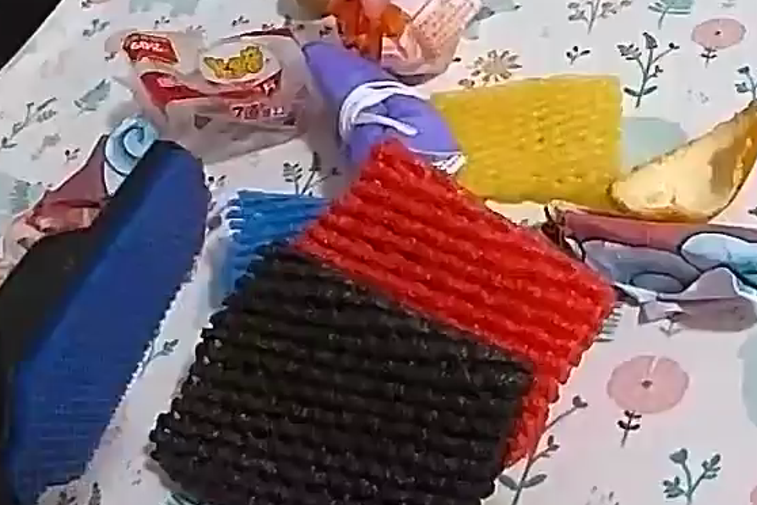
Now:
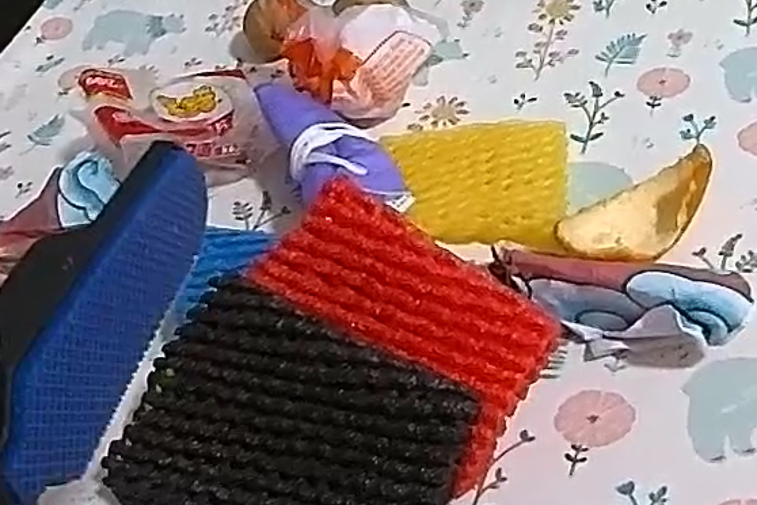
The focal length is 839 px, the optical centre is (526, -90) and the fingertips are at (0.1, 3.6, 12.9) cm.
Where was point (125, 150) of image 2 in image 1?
[170, 117]
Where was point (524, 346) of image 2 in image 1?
[577, 313]
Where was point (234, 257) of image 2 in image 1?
[282, 223]
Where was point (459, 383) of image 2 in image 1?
[511, 353]
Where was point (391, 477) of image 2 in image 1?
[440, 450]
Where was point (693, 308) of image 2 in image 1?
[749, 270]
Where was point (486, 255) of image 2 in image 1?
[538, 216]
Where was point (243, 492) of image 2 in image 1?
[292, 466]
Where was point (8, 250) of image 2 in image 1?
[54, 222]
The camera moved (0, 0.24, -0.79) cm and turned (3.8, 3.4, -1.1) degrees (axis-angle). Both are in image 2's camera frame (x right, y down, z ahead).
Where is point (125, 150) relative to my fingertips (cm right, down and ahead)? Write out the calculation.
In image 1: (170, 117)
Lens distortion: too large to triangulate
Depth by eye ≈ 28.0 cm
Right of the camera ≈ -15.1 cm
Down from the camera ≈ 9.0 cm
Offset = (right, down, depth) − fingertips = (-15.1, 9.0, 28.0) − (0.1, 3.6, 12.9) = (-15.2, 5.4, 15.1) cm
Between the fingers? no
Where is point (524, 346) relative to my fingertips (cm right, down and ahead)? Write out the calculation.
In image 1: (577, 313)
Lens distortion: too large to triangulate
Depth by eye ≈ 20.2 cm
Right of the camera ≈ -0.1 cm
Down from the camera ≈ 11.6 cm
Offset = (right, down, depth) − fingertips = (-0.1, 11.6, 20.2) − (0.1, 3.6, 12.9) = (-0.2, 8.0, 7.3) cm
Between the fingers? no
